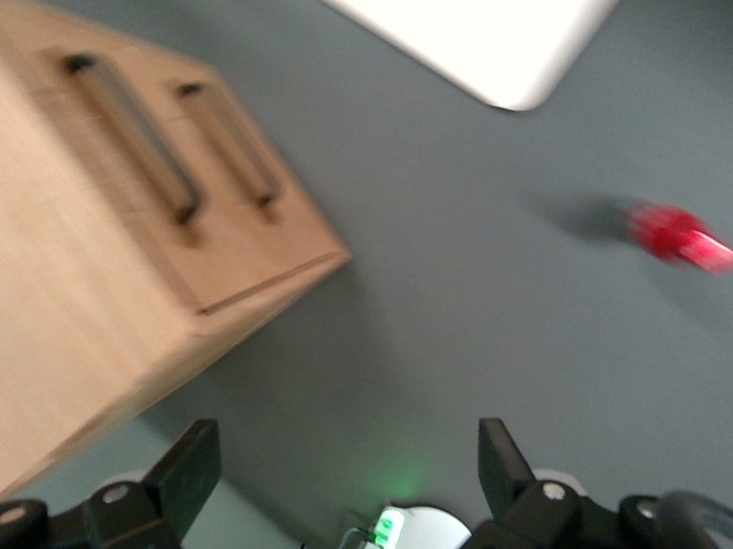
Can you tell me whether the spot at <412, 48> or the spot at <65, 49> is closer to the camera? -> the spot at <65, 49>
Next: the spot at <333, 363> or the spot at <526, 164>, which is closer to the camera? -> the spot at <526, 164>
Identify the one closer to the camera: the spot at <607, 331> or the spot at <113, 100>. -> the spot at <113, 100>
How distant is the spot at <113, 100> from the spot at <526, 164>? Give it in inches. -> about 17.4 in
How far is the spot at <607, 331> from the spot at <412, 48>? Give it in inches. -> about 17.1 in
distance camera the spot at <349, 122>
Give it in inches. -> about 23.3 in
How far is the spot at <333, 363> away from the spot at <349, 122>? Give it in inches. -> about 14.0 in
